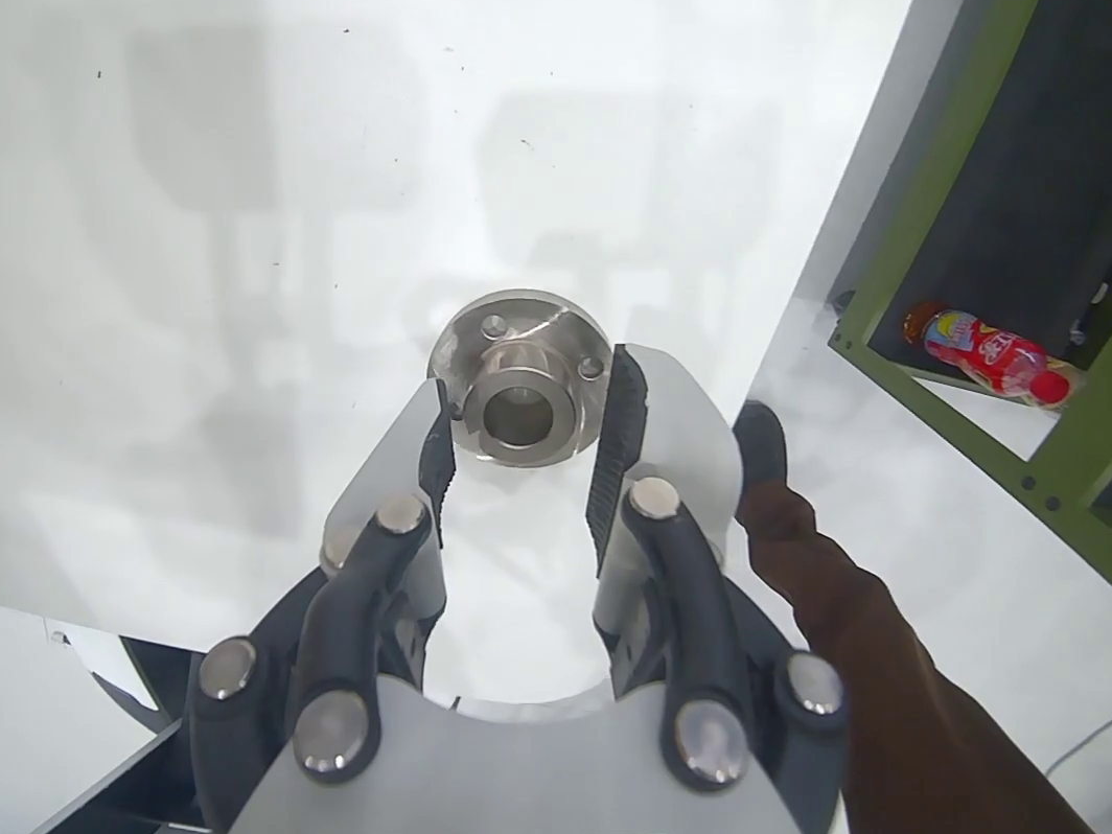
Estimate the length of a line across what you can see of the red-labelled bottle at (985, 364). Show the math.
Physical size: about 6.4 cm
Edge pixels: (977, 383), (1001, 330)
Apparent size = sqrt((1001 - 977)^2 + (383 - 330)^2) = 58 px
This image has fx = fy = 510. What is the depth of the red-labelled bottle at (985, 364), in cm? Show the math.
Depth = focal length * physical size / apparent size = 510 * 6.4 / 58 = 56.3 cm
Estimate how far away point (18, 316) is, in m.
0.150
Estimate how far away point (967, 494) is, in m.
0.921
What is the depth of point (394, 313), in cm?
14.7
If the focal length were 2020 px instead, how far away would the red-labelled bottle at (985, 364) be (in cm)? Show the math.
Depth = focal length * physical size / apparent size = 2020 * 6.4 / 58 = 222.9 cm
